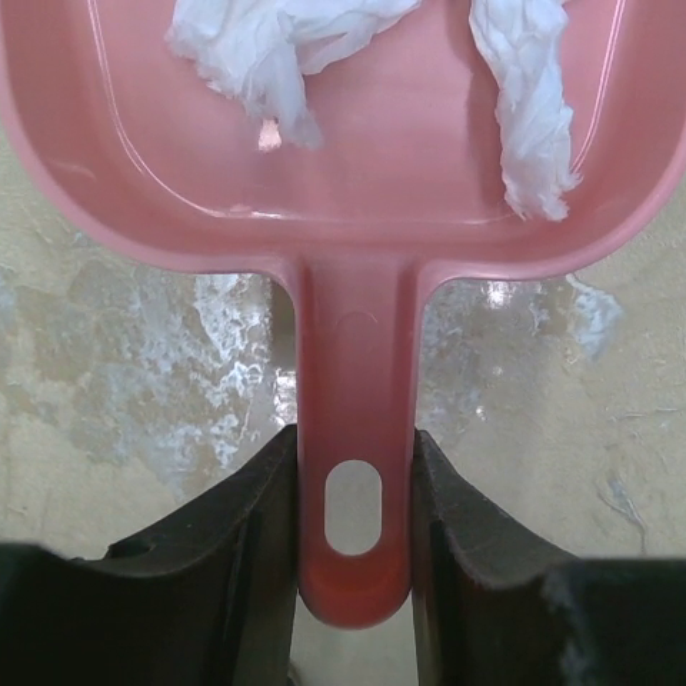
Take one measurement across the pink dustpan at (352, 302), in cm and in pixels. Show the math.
True size ≈ 12.9 cm
Endpoints: (352, 59), (352, 626)
Size in the image = 626 - 59 = 567 px
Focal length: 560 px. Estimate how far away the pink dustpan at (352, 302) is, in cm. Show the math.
Depth = focal length · true size / size in the image = 560 · 12.9 / 567 = 12.7 cm
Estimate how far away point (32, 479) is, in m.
0.179
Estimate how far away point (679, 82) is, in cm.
11.6
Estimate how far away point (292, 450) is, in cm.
12.2
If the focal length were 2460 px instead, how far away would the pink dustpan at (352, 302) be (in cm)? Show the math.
Depth = focal length · true size / size in the image = 2460 · 12.9 / 567 = 56.0 cm
